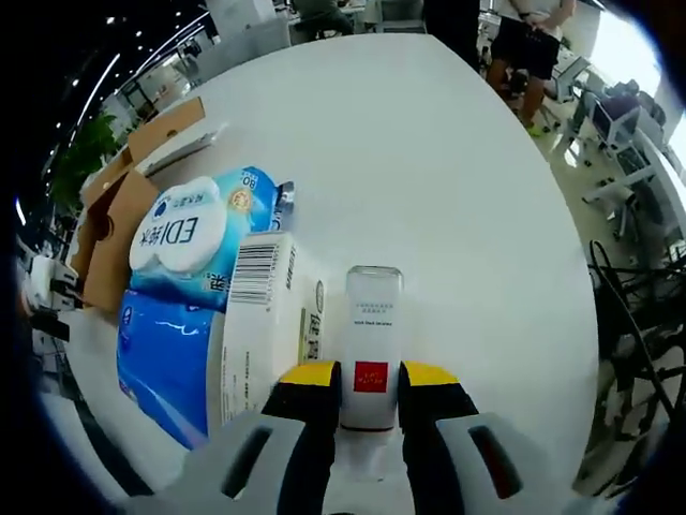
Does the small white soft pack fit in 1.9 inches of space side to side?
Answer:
Yes.
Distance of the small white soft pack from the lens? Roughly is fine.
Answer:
4 inches.
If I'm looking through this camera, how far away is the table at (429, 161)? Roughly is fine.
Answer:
7 inches.
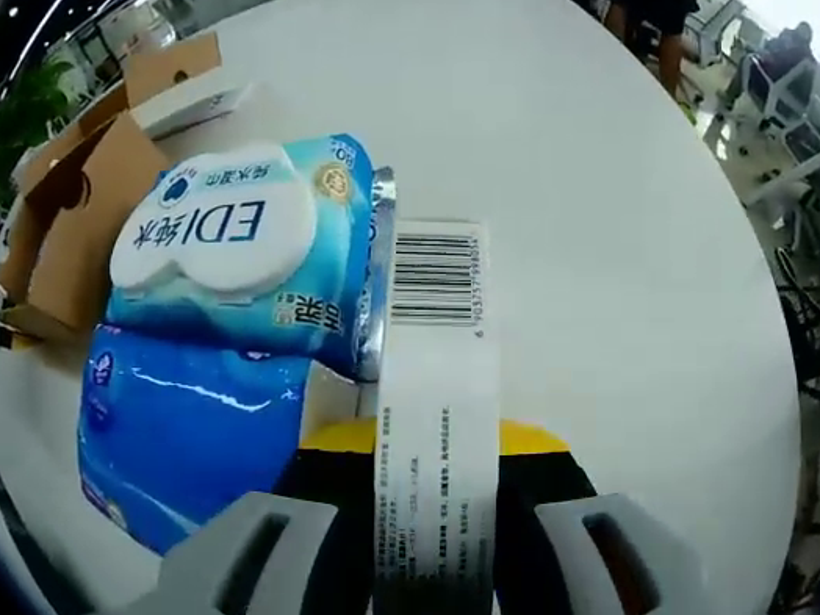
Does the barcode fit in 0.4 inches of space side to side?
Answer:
No.
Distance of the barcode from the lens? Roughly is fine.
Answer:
3 inches.
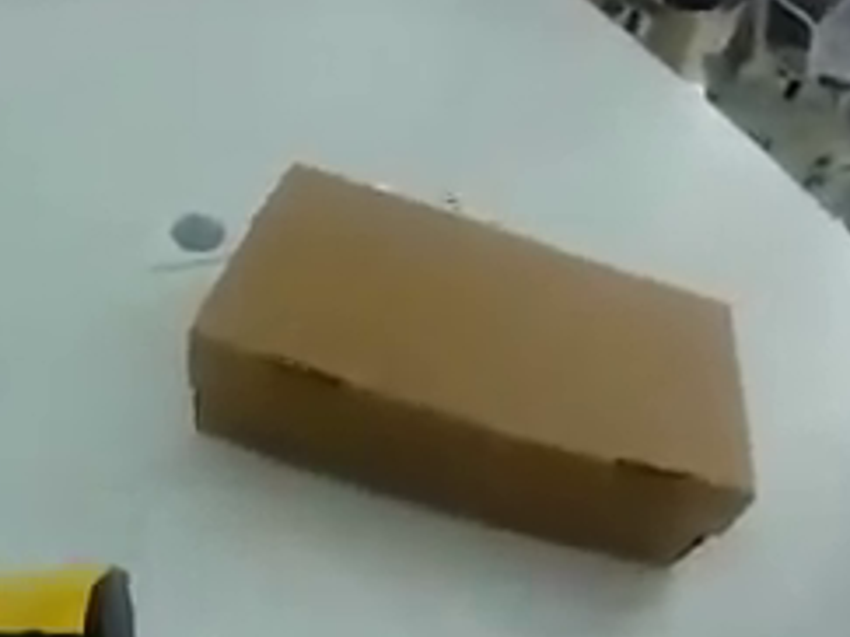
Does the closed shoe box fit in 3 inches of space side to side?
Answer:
No.
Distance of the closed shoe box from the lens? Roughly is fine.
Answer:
15 inches.
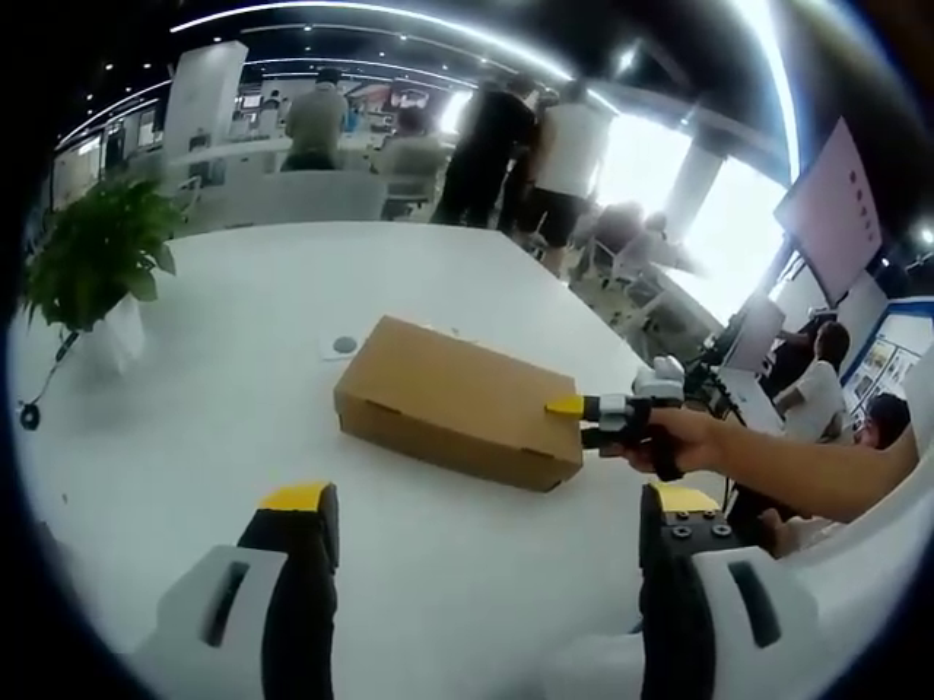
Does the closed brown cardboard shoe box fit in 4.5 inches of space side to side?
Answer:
No.
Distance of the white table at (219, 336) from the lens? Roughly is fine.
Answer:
15 inches.
